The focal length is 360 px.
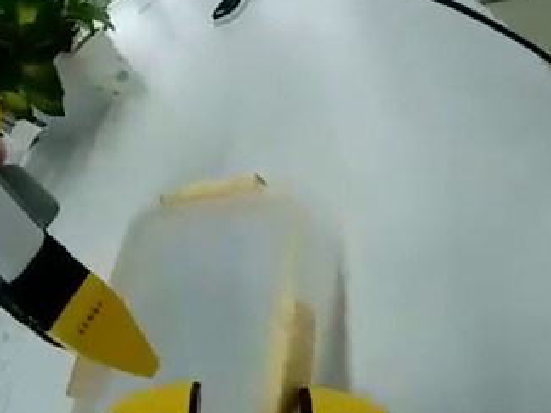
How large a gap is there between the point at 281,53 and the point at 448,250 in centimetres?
27.9

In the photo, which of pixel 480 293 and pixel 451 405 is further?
pixel 480 293

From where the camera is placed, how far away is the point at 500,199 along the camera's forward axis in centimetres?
18.0

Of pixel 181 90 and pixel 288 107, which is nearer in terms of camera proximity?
pixel 288 107

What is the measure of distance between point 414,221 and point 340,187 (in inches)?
2.24

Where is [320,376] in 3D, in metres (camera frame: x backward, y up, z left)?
(-0.175, -0.090, -0.025)

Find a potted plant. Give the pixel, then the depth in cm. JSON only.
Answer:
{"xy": [36, 12], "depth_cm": 35.3}

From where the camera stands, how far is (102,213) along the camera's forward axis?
0.354 metres

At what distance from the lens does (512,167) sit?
7.32 inches

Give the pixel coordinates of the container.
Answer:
[215,276]

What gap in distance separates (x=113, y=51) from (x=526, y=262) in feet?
1.788

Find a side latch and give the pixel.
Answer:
[288, 378]

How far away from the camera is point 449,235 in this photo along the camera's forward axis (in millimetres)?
185

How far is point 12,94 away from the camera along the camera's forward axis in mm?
363

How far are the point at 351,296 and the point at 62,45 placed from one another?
0.509 m

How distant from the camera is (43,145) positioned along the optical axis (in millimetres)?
623

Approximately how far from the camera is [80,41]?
17.07 inches

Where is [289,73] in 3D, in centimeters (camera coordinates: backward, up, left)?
(-33.8, 13.0, -1.5)

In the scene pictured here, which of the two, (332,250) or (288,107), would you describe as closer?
(332,250)

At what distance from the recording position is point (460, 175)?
0.658 ft
